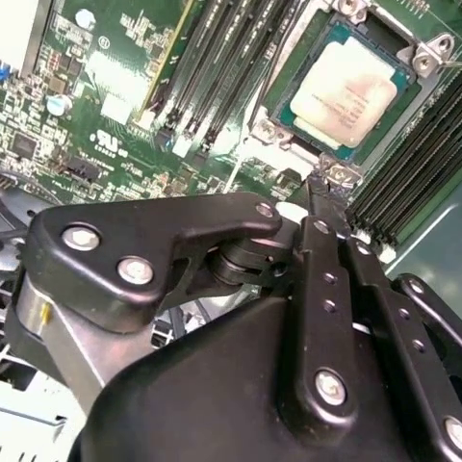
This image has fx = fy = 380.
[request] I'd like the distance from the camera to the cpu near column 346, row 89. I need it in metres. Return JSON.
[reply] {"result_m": 0.187}
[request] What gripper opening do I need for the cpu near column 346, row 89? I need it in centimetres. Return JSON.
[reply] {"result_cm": 4.3}
